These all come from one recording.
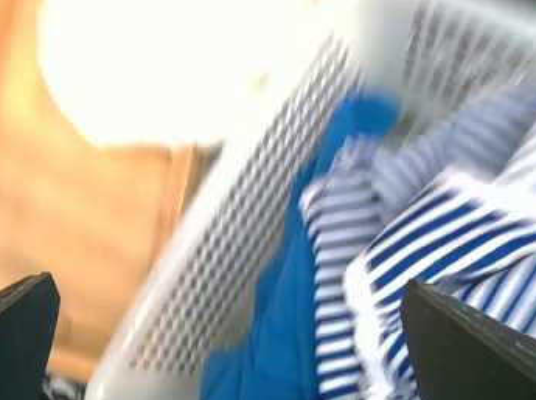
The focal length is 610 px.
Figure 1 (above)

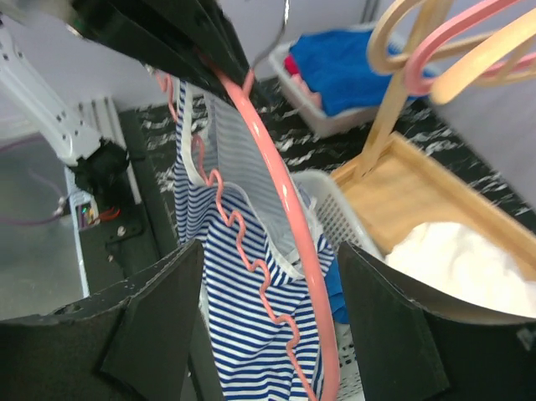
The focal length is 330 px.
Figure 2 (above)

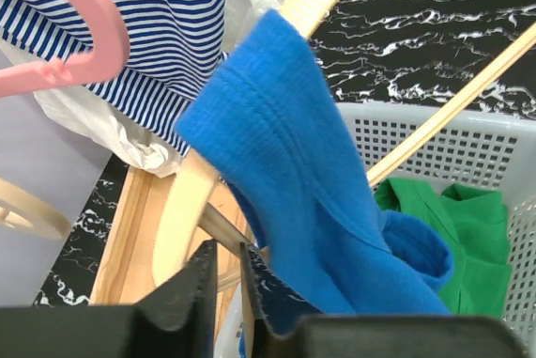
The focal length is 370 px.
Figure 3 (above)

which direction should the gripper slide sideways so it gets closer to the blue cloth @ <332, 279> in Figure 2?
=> right
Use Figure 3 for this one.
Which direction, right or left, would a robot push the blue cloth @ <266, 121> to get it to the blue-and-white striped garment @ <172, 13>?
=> left
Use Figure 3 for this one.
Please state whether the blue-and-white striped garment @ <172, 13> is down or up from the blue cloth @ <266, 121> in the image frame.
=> up
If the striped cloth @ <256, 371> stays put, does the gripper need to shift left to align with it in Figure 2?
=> yes
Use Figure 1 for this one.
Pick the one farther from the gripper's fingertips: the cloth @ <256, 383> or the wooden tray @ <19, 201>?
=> the wooden tray
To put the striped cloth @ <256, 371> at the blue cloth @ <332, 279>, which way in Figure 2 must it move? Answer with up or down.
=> up
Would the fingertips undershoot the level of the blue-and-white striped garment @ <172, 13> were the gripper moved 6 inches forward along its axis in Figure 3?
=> yes
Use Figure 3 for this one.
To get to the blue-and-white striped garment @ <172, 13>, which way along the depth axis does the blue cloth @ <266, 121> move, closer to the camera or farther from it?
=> farther
